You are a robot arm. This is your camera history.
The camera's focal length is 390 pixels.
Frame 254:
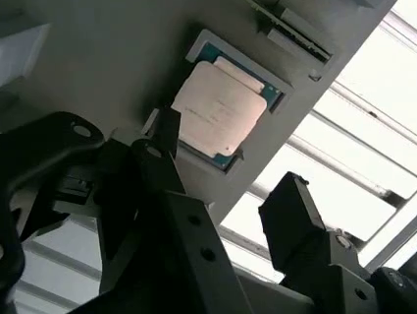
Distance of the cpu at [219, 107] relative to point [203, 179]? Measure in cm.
5.3 cm
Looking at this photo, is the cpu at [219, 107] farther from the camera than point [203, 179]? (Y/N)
N
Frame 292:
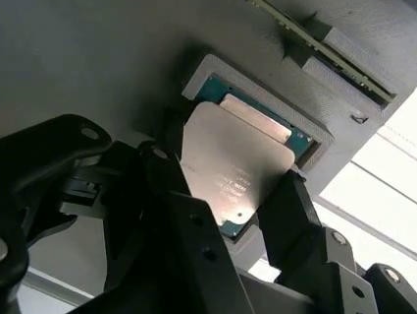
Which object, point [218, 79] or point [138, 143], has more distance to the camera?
point [138, 143]
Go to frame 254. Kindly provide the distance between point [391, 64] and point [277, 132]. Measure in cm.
7.2 cm
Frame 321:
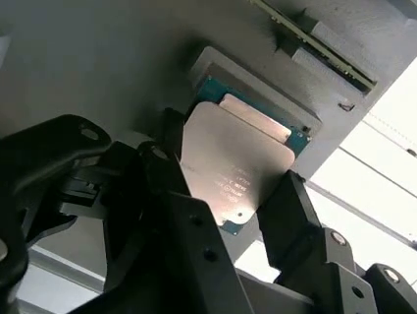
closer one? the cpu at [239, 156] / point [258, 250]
the cpu at [239, 156]
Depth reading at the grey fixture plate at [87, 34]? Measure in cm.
15.5 cm
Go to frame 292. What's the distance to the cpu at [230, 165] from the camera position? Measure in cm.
14.3 cm
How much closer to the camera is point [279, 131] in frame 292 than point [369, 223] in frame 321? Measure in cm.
5.9 cm
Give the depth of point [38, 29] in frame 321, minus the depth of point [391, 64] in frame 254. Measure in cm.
-6.2 cm
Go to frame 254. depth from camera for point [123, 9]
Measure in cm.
19.8 cm
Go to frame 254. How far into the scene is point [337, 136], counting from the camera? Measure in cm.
23.5 cm
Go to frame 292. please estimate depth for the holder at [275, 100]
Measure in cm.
14.1 cm
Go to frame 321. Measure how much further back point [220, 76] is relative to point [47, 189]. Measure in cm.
5.3 cm
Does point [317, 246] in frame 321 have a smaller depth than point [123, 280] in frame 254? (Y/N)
N
